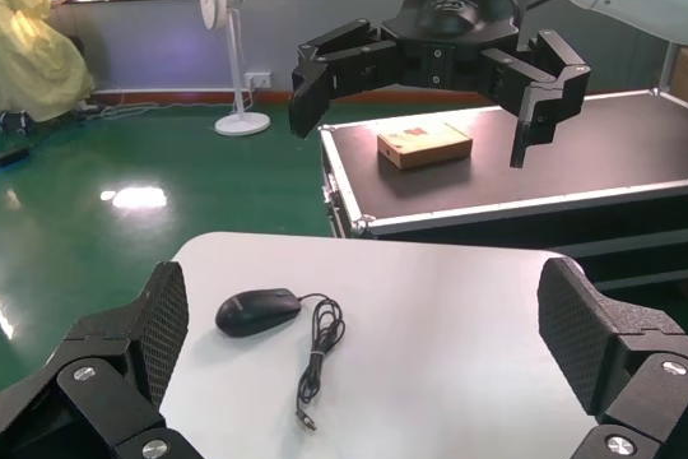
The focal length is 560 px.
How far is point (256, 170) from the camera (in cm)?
316.4
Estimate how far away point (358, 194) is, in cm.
152.4
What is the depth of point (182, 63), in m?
3.852
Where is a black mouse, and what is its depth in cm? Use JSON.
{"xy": [255, 311], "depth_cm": 68.7}
